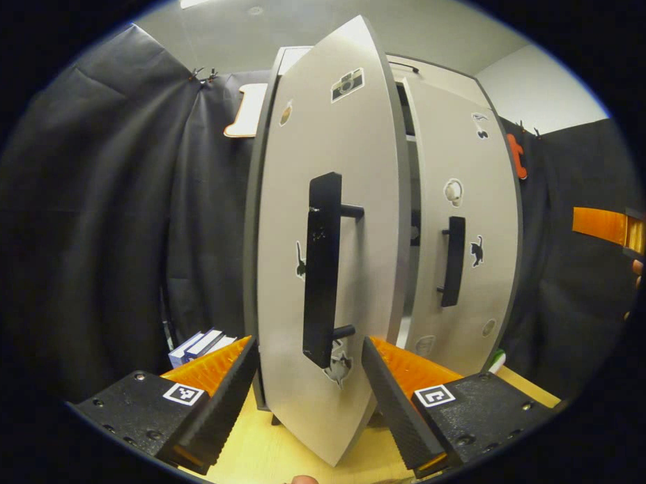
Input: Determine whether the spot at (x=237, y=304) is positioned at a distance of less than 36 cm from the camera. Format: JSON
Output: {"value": false}
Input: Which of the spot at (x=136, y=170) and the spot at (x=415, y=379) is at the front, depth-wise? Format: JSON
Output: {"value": "spot at (x=415, y=379)"}
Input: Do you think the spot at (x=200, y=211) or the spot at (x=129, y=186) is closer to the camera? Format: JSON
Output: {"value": "spot at (x=129, y=186)"}
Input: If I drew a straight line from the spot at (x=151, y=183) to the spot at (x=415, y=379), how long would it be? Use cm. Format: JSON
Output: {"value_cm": 76.4}
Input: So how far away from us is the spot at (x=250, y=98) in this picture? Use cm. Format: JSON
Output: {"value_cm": 64.7}
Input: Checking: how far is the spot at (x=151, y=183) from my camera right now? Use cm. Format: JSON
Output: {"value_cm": 51.1}
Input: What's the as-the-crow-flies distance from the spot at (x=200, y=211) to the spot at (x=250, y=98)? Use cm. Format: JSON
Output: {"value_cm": 52.4}
